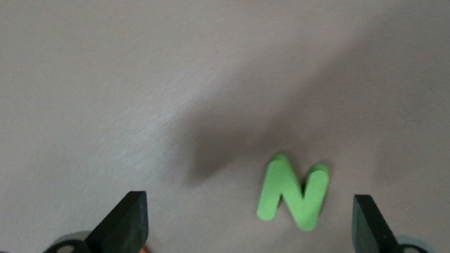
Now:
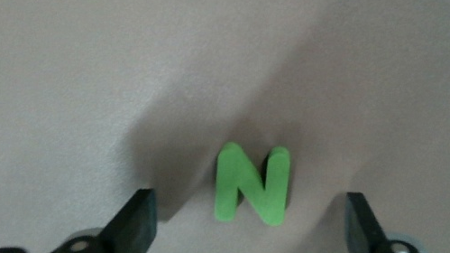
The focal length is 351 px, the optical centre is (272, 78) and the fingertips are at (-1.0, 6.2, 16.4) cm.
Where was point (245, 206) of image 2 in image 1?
[284, 210]
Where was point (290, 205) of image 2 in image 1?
[324, 213]
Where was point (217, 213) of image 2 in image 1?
[260, 213]
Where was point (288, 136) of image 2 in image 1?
[327, 147]
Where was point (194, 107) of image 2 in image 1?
[238, 113]
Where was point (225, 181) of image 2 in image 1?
[270, 186]
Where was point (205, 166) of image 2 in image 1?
[252, 170]
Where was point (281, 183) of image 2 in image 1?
[320, 191]
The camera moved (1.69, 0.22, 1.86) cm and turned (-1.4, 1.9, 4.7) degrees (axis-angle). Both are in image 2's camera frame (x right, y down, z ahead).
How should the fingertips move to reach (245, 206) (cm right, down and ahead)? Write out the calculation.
Match in image 1: (284, 210)
Lens distortion: small
Without the rotation = (284, 210) rotated by (1.4, -1.9, -4.7) degrees = (283, 199)
Parallax in x = 283 - 245 = 38 px
Pixels from centre = 283 - 272 = 11 px
Depth = (focal length · move right - pixels from centre · move ahead) / parallax = (351 · 1.69 - 11 · 1.86) / 38 = (593.19 - 20.46) / 38 = 572.73 / 38 = 15.1 cm
Right of the camera = (x - centre x) · depth / focal length = (245 - 272) · 15.1 / 351 = -1.2 cm
Down from the camera = (y - centre y) · depth / focal length = (206 - 78) · 15.1 / 351 = 5.5 cm
From the fingertips = (right, down, depth) - fingertips = (-1.2, 5.5, 15.1) - (-1.0, 6.2, 16.4) = (-0.2, -0.7, -1.3) cm
Between the fingers? yes
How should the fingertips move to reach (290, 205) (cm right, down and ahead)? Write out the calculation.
Match in image 1: (324, 213)
Lens distortion: small
Without the rotation = (324, 213) rotated by (1.4, -1.9, -4.7) degrees = (322, 198)
Parallax in x = 322 - 290 = 32 px
Pixels from centre = 322 - 272 = 50 px
Depth = (focal length · move right - pixels from centre · move ahead) / parallax = (351 · 1.69 - 50 · 1.86) / 32 = (593.19 - 93) / 32 = 500.19 / 32 = 15.6 cm
Right of the camera = (x - centre x) · depth / focal length = (290 - 272) · 15.6 / 351 = 0.8 cm
Down from the camera = (y - centre y) · depth / focal length = (205 - 78) · 15.6 / 351 = 5.6 cm
From the fingertips = (right, down, depth) - fingertips = (0.8, 5.6, 15.6) - (-1.0, 6.2, 16.4) = (1.8, -0.6, -0.8) cm
Between the fingers? yes
